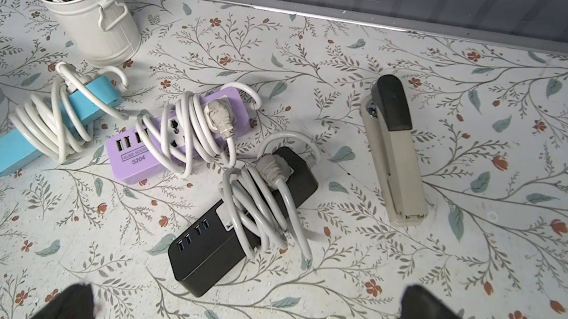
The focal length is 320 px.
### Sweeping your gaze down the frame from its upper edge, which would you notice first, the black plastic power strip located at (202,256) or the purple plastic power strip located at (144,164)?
the purple plastic power strip

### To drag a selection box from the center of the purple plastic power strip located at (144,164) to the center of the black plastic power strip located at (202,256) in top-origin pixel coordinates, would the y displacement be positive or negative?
positive

